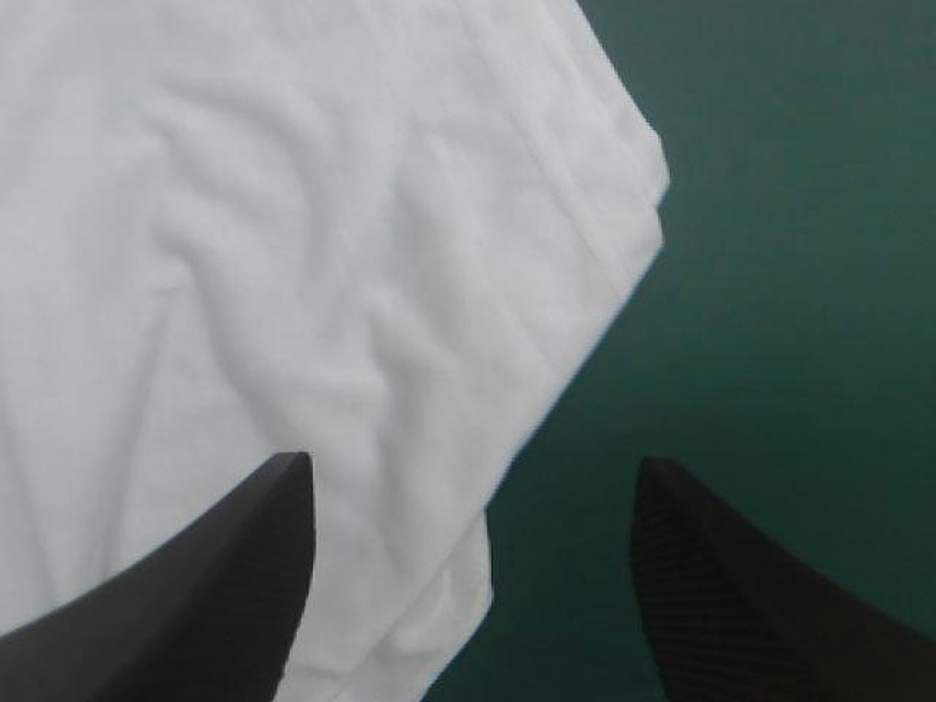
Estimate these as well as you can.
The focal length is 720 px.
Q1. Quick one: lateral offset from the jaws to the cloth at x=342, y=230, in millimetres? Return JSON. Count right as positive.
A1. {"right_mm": -38}

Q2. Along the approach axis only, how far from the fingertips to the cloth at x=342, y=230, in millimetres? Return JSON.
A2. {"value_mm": 108}

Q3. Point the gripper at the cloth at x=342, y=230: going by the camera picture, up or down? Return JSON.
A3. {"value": "up"}

